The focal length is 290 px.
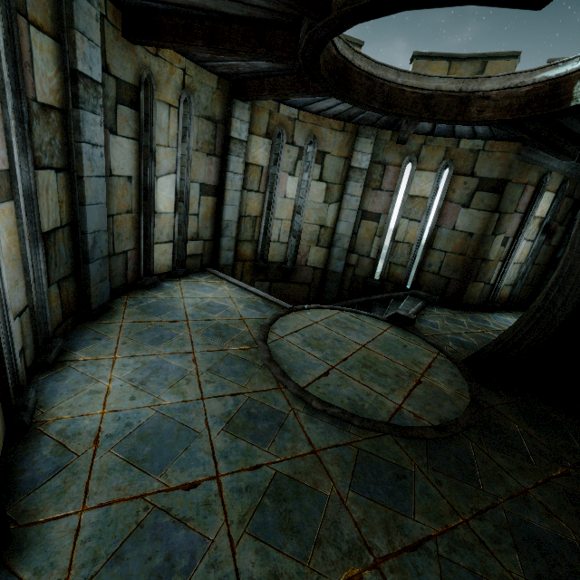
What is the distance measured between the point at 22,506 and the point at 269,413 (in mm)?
2015

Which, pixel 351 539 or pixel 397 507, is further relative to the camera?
pixel 397 507

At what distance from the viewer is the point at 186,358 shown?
12.6 feet

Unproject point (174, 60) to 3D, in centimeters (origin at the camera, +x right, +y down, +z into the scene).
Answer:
(-200, -398, 502)

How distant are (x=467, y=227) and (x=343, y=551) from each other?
755 cm

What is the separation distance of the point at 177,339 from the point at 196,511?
2.46 meters

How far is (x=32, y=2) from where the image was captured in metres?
2.66

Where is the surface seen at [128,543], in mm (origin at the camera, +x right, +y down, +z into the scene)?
(-1064, 1666, 1907)

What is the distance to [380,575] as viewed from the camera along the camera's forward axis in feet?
6.51

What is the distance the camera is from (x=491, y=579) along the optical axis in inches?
81.7

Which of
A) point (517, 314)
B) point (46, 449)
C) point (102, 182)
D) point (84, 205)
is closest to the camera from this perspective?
point (46, 449)

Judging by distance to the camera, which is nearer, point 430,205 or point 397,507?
point 397,507

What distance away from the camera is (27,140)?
8.82ft

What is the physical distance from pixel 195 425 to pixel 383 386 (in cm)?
252

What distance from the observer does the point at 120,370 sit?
342 centimetres

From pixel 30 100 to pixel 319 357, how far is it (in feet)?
14.4

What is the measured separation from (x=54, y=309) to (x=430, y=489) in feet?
14.9

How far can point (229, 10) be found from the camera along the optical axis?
3.42 metres

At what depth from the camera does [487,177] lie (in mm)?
6961

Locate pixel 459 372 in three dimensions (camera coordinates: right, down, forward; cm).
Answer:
(280, 135, 478)

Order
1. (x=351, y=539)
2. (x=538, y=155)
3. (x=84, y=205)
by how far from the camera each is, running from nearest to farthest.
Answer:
(x=351, y=539) < (x=84, y=205) < (x=538, y=155)

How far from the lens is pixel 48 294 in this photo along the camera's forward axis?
3.27 meters

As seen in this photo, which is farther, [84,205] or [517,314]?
[517,314]
